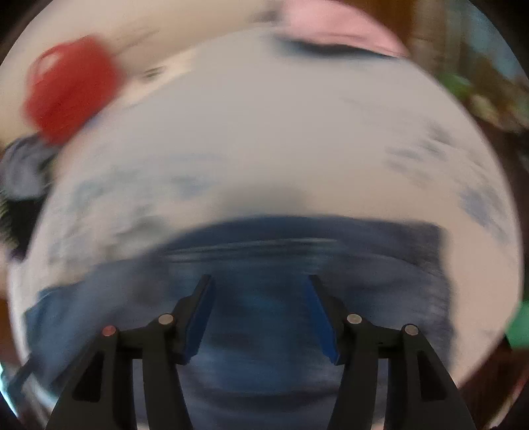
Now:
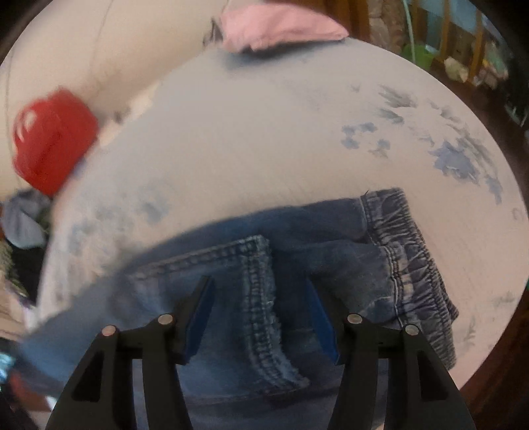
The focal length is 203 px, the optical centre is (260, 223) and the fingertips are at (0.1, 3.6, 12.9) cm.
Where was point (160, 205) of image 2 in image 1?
[194, 181]
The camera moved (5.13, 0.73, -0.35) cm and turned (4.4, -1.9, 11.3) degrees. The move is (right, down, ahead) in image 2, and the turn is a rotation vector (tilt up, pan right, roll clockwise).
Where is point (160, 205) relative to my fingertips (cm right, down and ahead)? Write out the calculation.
Same point in image 1: (194, 181)
Lens distortion: too large to triangulate
Depth by eye ≈ 23.8 cm
Right of the camera ≈ -12.9 cm
Down from the camera ≈ -2.2 cm
Offset = (right, down, depth) - fingertips = (-12.9, -2.2, 23.8) - (0.1, 3.6, 12.9) = (-13.0, -5.8, 10.9) cm
Between the fingers? no
